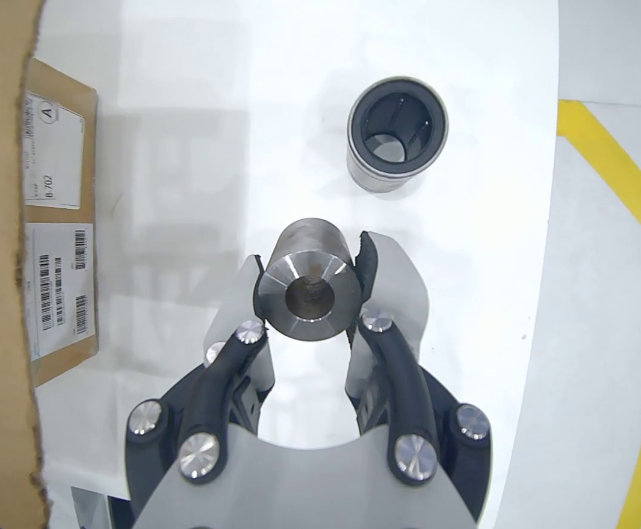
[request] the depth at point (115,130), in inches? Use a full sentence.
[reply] Point (115,130) lies at roughly 9.0 in from the camera.
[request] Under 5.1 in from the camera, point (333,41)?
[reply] No
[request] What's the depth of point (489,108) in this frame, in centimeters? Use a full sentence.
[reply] The distance from the camera to point (489,108) is 19.6 cm.
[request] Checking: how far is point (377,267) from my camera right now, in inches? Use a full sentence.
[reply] Point (377,267) appears at a camera distance of 3.7 in.
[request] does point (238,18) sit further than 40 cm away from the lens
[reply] No
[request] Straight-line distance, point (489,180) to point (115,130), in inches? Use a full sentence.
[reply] The segment joining point (489,180) and point (115,130) has a length of 11.8 in.
